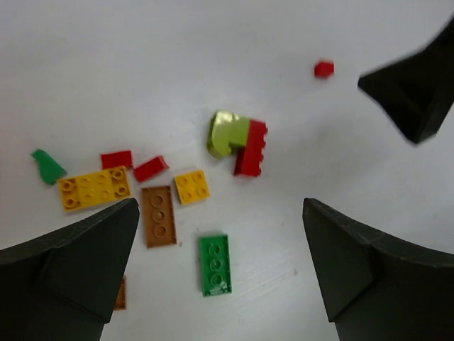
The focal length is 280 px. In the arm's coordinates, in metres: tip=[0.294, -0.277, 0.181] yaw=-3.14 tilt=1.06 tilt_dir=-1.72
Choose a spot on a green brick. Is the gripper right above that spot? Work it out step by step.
Green brick: at (215, 259)
Spot straight below the gripper: (186, 210)
Offset right in the image ≈ 0.031 m
Offset up in the image ≈ -0.053 m
Image right, in the arm's axes = (cos(yaw), sin(yaw)) = (cos(-3.14), sin(-3.14)) = (-1.000, -0.002)
Image up, in the arm's axes = (-sin(yaw), cos(yaw)) = (0.002, -1.000)
Move = offset right * image right + offset up * image up = 0.031 * (-1.000, -0.002) + (-0.053) * (0.002, -1.000) = (-0.031, 0.053) m
New position = tip + move = (0.294, -0.277) + (-0.031, 0.053) = (0.263, -0.224) m
Distance to move = sqrt((-0.031)^2 + 0.053^2) = 0.061 m
Lined up (within 0.02 m)? 0.061 >= 0.02, so no
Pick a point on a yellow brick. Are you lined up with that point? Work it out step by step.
Yellow brick: at (191, 184)
Spot straight below the gripper: (186, 210)
Offset right in the image ≈ 0.003 m
Offset up in the image ≈ 0.028 m
Image right, in the arm's axes = (cos(yaw), sin(yaw)) = (cos(-3.14), sin(-3.14)) = (-1.000, -0.002)
Image up, in the arm's axes = (-sin(yaw), cos(yaw)) = (0.002, -1.000)
Move = offset right * image right + offset up * image up = 0.003 * (-1.000, -0.002) + 0.028 * (0.002, -1.000) = (-0.003, -0.028) m
New position = tip + move = (0.294, -0.277) + (-0.003, -0.028) = (0.291, -0.305) m
Distance to move = sqrt((-0.003)^2 + (-0.028)^2) = 0.028 m
Lined up (within 0.02 m)? 0.028 >= 0.02, so no
